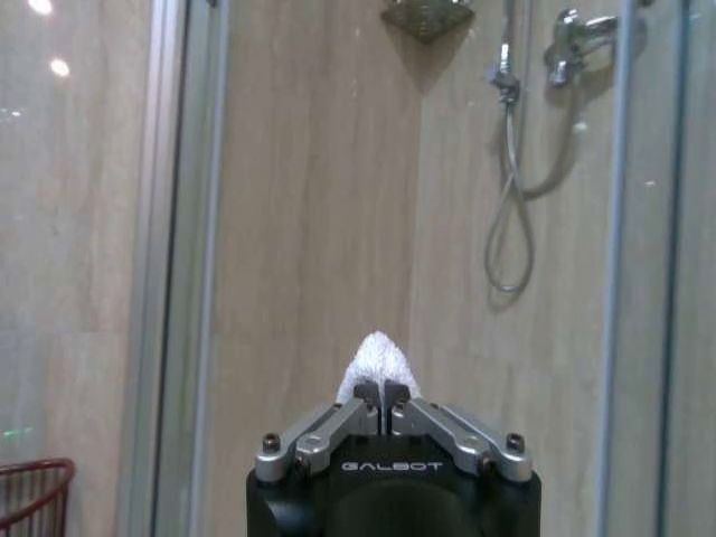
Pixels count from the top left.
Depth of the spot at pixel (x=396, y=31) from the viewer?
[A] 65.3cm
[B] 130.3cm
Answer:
B
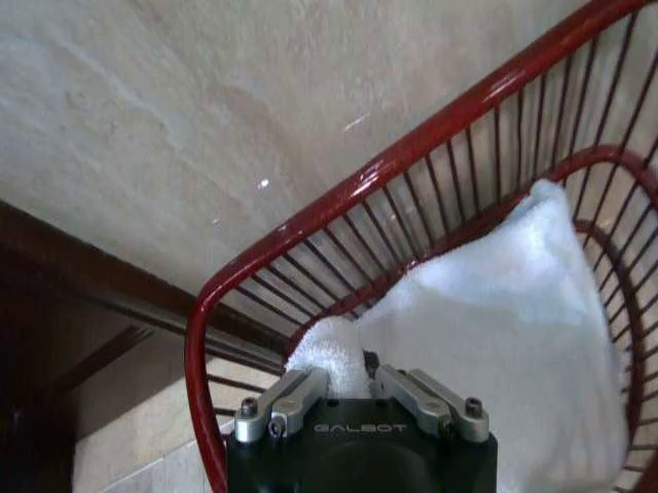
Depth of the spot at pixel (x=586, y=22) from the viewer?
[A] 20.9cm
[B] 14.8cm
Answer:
A
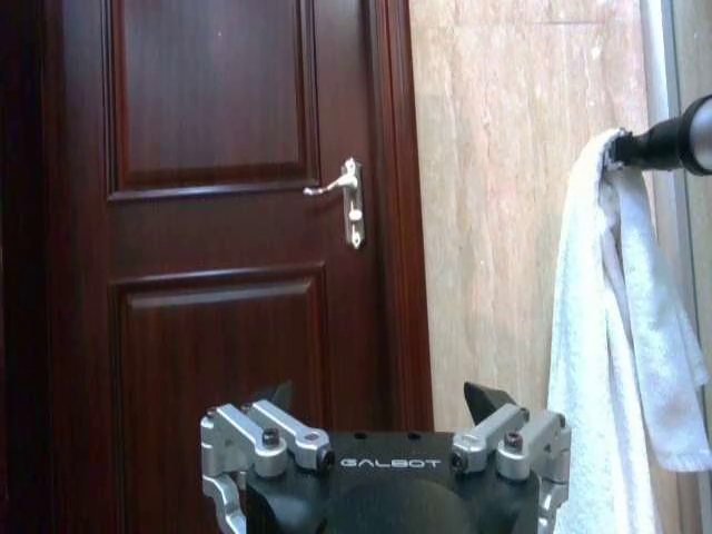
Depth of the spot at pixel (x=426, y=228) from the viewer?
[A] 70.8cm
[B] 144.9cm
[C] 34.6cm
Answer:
A
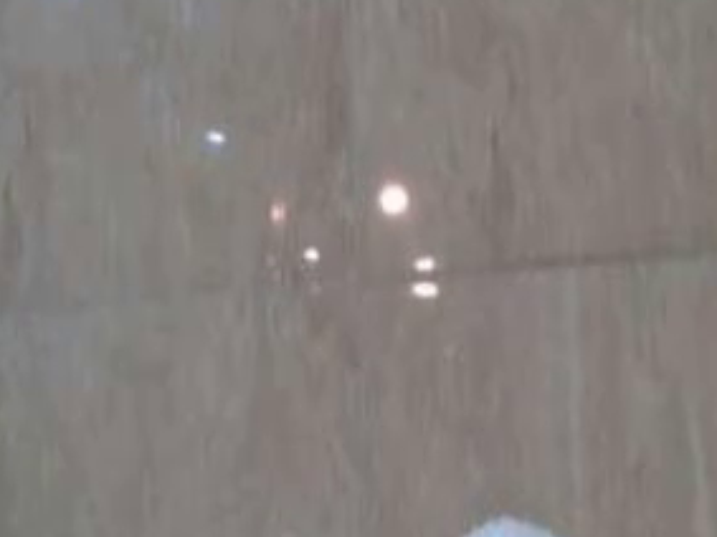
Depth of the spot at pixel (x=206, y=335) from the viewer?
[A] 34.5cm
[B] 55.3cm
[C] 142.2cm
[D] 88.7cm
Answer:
A
